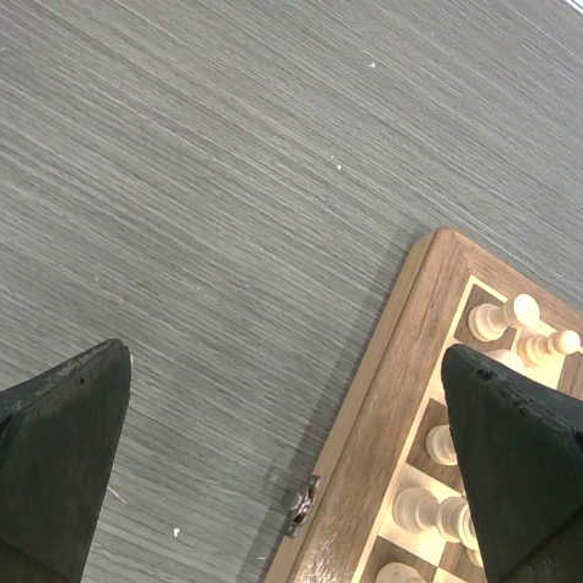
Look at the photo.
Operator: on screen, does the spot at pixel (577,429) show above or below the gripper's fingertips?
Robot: below
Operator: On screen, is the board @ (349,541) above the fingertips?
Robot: no
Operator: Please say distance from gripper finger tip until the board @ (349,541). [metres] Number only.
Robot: 0.095
